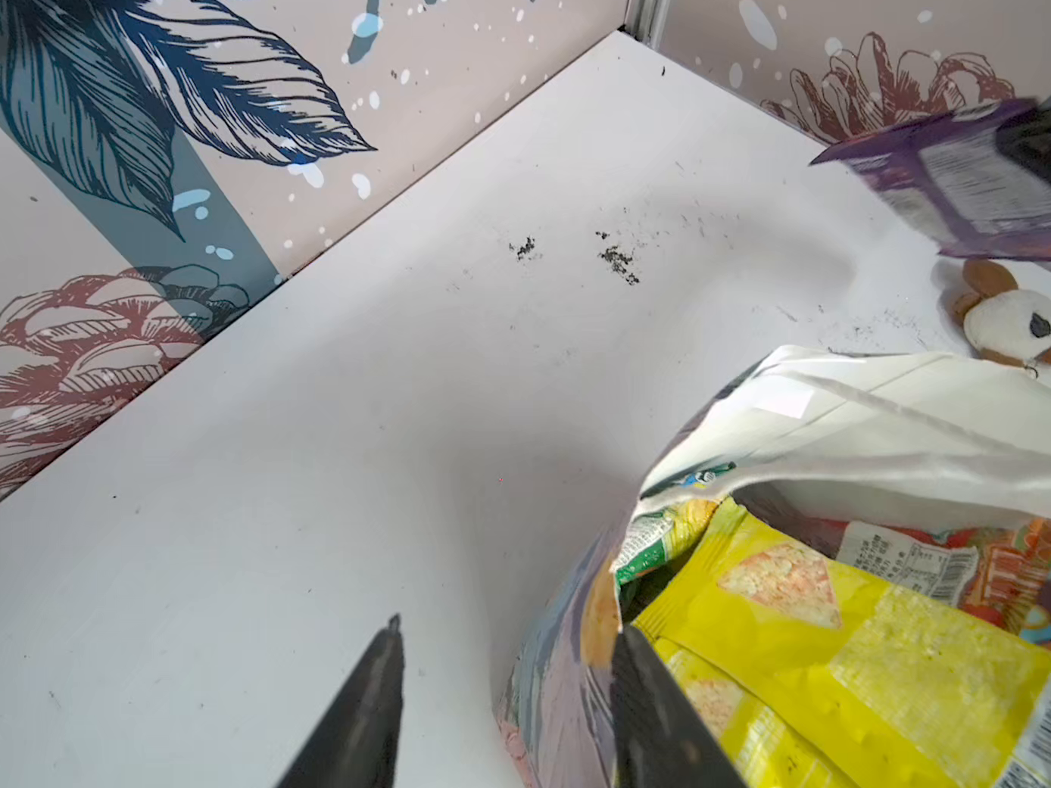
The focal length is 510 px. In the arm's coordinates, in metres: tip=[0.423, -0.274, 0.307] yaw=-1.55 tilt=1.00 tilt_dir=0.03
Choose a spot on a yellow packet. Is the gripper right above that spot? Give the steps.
Yellow packet: pixel (975, 731)
Going straight down, the gripper lands at: (504, 673)
Error right in the picture ≈ 0.142 m
Error up in the picture ≈ -0.018 m
Picture right, in the arm's axes = (cos(yaw), sin(yaw)) = (cos(-1.55), sin(-1.55)) = (0.021, -1.000)
Picture up, in the arm's axes = (-sin(yaw), cos(yaw)) = (1.000, 0.021)
Move = error right × picture right + error up × picture up = 0.142 × (0.021, -1.000) + (-0.018) × (1.000, 0.021) = (-0.015, -0.142) m
Target = tip + move = (0.423, -0.274) + (-0.015, -0.142) = (0.408, -0.416) m
Length of the move = √((-0.015)² + (-0.142)²) = 0.143 m
Lined up (within 0.02 m)? 0.143 ≥ 0.02, so no
